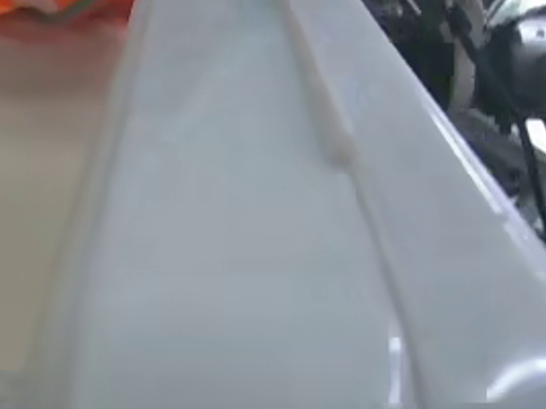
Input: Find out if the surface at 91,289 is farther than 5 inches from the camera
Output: no
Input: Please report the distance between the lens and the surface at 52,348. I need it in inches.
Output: The depth of the surface at 52,348 is 2.3 inches.
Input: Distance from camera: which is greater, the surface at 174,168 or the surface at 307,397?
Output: Of the surface at 174,168 and the surface at 307,397, the more remote from the camera is the surface at 174,168.
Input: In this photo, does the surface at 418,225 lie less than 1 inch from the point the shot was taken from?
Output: no
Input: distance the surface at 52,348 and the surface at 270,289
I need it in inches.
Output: In the real scene, the surface at 52,348 and the surface at 270,289 are separated by 0.7 inches, point to point.
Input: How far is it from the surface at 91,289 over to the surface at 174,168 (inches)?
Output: From the surface at 91,289 to the surface at 174,168 it is 0.7 inches.
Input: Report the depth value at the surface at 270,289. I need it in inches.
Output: The distance from the camera to the surface at 270,289 is 2.4 inches.
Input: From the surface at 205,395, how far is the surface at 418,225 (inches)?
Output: A string stretched from the surface at 205,395 to the surface at 418,225 would measure 1.0 inches.
